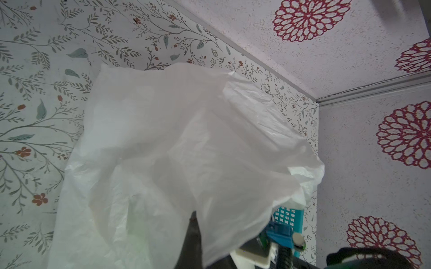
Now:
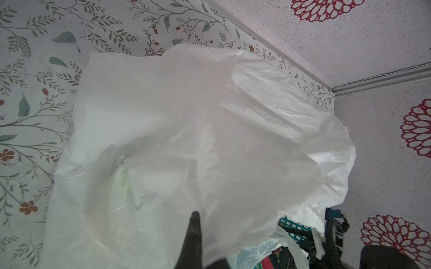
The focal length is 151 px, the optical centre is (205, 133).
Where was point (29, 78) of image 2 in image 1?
[47, 86]
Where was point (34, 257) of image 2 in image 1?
[42, 244]
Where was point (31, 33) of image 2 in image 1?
[51, 49]
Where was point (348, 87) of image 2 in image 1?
[330, 98]
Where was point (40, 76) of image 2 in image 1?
[56, 85]
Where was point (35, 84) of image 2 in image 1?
[52, 92]
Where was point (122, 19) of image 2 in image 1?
[127, 38]
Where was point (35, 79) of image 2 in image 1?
[52, 87]
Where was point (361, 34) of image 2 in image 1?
[335, 53]
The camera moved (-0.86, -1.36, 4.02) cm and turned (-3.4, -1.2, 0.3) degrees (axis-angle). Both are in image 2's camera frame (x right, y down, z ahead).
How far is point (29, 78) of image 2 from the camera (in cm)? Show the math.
Match in image 1: (47, 86)
Lens distortion: small
With the camera's turn undone = (47, 86) rotated by (3.4, 1.2, -0.3) degrees = (50, 78)
Parallax in x = 50 - 29 = 21 px
Pixels from centre = 50 - 205 = -155 px
Depth = (focal length * move right - pixels from centre * move ahead) / parallax = (151 * (-0.86) - (-155) * 4.02) / 21 = (-129.86 - (-623.1)) / 21 = 493.24 / 21 = 23.5 cm
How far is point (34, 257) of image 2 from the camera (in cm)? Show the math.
Match in image 1: (42, 244)
Lens distortion: small, but non-square pixels can throw off triangulation
Estimated depth ≈ 22.0 cm
